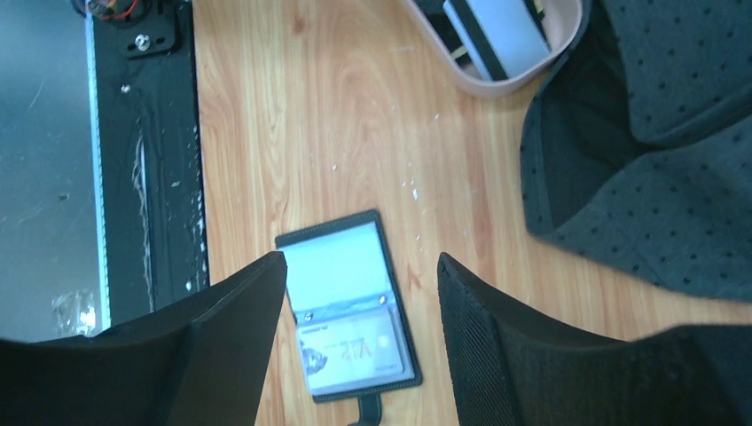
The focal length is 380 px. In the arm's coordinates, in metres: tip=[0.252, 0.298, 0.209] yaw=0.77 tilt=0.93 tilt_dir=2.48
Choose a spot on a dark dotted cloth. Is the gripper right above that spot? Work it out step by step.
Dark dotted cloth: pixel (635, 150)
Spot straight below the gripper: (407, 244)
Gap right in the picture ~ 0.176 m
Gap up in the picture ~ 0.073 m
Picture right, in the arm's axes = (cos(yaw), sin(yaw)) = (cos(0.77), sin(0.77)) = (0.718, 0.696)
Picture up, in the arm's axes = (-sin(yaw), cos(yaw)) = (-0.696, 0.718)
Move = gap right * picture right + gap up * picture up = 0.176 * (0.718, 0.696) + 0.073 * (-0.696, 0.718) = (0.076, 0.175) m
Target = tip + move = (0.252, 0.298) + (0.076, 0.175) = (0.328, 0.473) m
Length of the move = sqrt(0.076**2 + 0.175**2) = 0.191 m
Lined up (within 0.02 m)? 0.191 >= 0.02, so no
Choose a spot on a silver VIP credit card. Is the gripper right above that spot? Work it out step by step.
Silver VIP credit card: pixel (348, 345)
Spot straight below the gripper: (407, 244)
Gap right in the picture ~ -0.050 m
Gap up in the picture ~ -0.088 m
Picture right, in the arm's axes = (cos(yaw), sin(yaw)) = (cos(0.77), sin(0.77)) = (0.718, 0.696)
Picture up, in the arm's axes = (-sin(yaw), cos(yaw)) = (-0.696, 0.718)
Move = gap right * picture right + gap up * picture up = -0.050 * (0.718, 0.696) + (-0.088) * (-0.696, 0.718) = (0.025, -0.098) m
Target = tip + move = (0.252, 0.298) + (0.025, -0.098) = (0.277, 0.200) m
Length of the move = sqrt(0.025**2 + (-0.098)**2) = 0.101 m
Lined up (within 0.02 m)? 0.101 >= 0.02, so no
